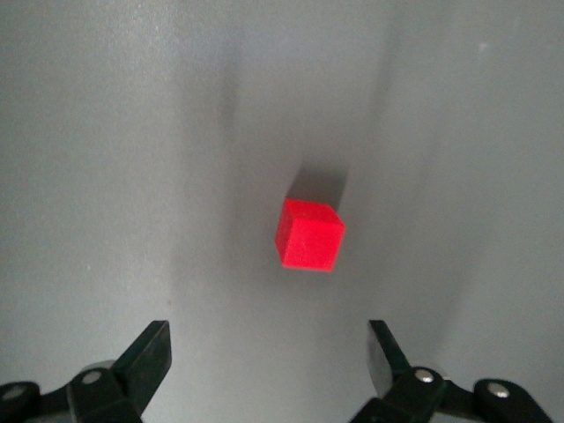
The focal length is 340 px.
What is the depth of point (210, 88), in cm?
20.4
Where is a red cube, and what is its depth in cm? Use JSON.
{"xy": [310, 233], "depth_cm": 21.7}
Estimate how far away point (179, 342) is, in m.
0.278
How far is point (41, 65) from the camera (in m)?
0.184
